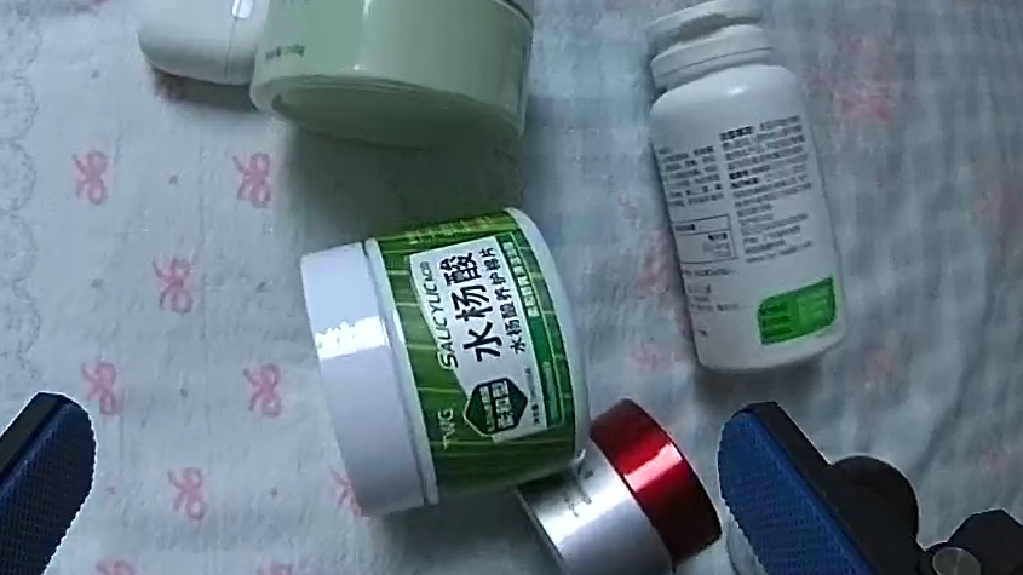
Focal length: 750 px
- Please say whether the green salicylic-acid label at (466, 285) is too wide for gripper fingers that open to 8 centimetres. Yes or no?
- no
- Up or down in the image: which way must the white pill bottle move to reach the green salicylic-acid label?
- down
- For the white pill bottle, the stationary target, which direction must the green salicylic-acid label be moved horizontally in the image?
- right
